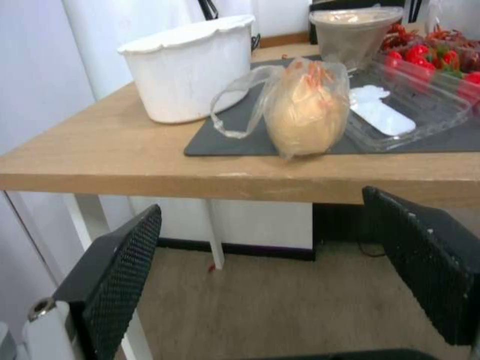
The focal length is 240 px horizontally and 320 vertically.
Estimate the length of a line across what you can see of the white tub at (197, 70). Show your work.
True size: about 18.3 cm
Edge pixels: (137, 87), (250, 56)
Size in the image = sqrt((250 - 137)^2 + (87 - 56)^2) = 117 px
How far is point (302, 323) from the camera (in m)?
0.87
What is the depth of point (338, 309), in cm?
88.8
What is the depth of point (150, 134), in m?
0.38
